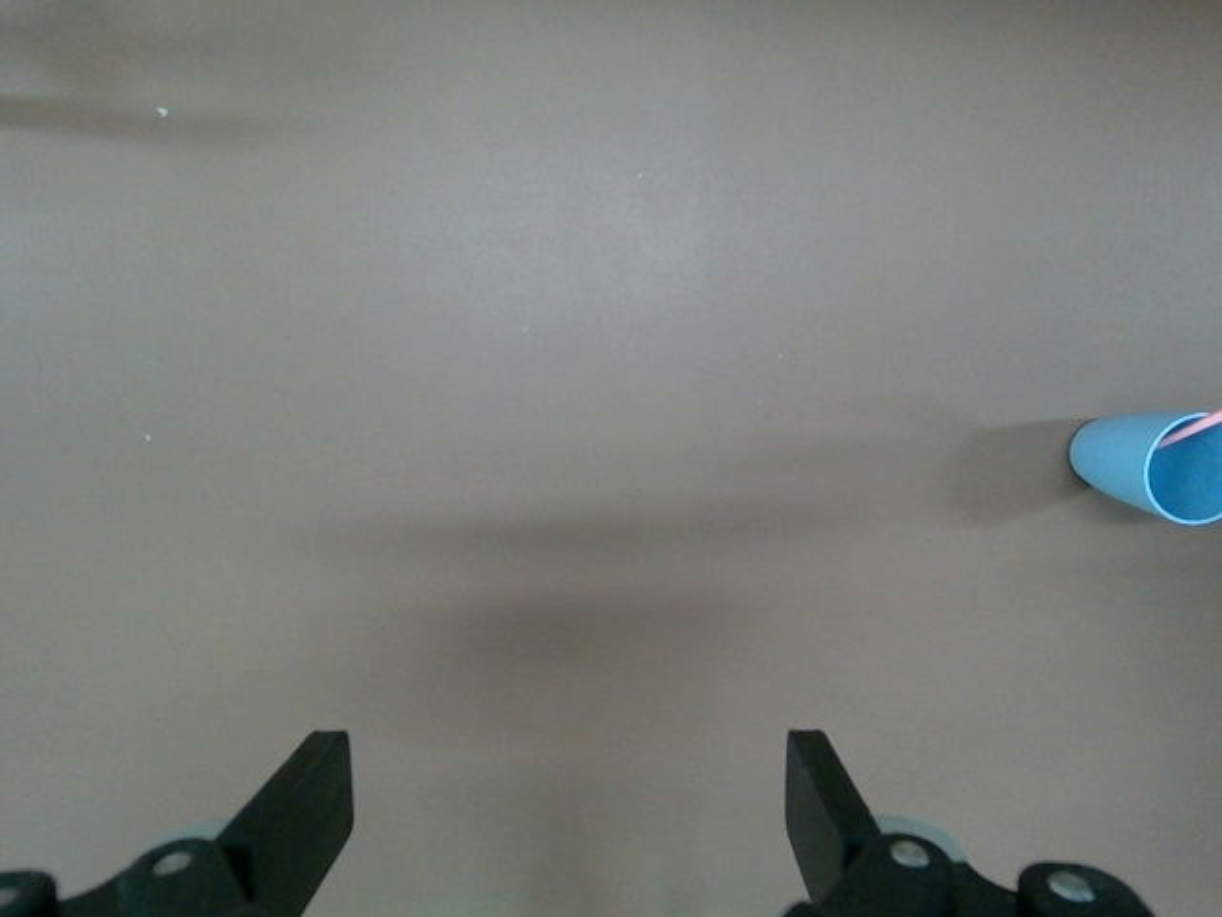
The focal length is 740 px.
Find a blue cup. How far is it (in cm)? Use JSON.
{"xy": [1173, 482], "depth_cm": 56.0}
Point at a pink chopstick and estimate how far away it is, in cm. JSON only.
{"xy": [1194, 428], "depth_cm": 50.1}
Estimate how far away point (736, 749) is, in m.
0.639
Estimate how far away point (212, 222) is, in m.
0.551
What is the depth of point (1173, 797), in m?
0.657
